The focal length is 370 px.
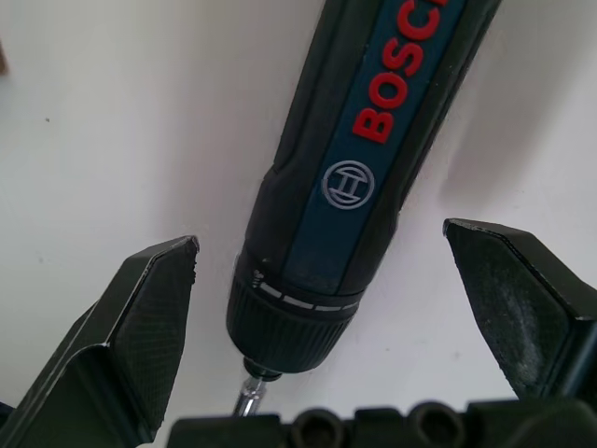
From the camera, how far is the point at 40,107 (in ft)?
0.41

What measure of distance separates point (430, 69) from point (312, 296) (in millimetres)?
61

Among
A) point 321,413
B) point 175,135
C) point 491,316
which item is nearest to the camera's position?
point 321,413

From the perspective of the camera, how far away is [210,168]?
120 millimetres

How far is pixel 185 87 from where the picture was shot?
11.2cm

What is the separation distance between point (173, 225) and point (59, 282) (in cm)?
6.9

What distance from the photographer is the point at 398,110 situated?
78mm

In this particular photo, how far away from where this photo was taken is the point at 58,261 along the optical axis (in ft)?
0.50

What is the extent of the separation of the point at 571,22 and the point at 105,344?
0.12 metres

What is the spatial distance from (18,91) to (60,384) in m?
0.12

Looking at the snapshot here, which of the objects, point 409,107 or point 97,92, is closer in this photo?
point 409,107

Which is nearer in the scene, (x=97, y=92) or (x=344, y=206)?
(x=344, y=206)

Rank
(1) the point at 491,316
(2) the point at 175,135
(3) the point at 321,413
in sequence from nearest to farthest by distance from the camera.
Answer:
(3) the point at 321,413 → (1) the point at 491,316 → (2) the point at 175,135

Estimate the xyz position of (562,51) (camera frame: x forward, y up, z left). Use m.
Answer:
(0.092, 0.043, -0.067)

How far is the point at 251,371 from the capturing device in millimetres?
121

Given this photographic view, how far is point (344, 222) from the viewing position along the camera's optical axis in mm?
88

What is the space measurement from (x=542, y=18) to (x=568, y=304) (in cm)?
7.2

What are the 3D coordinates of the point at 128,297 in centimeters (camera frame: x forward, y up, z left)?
(6.8, -1.4, 3.2)

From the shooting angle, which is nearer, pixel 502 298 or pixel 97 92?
pixel 502 298

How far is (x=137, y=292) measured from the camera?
0.07 m

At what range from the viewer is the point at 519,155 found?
10.3cm

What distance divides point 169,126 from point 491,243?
9.9cm

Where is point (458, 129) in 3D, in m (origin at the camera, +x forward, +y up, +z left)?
(0.103, 0.026, -0.045)
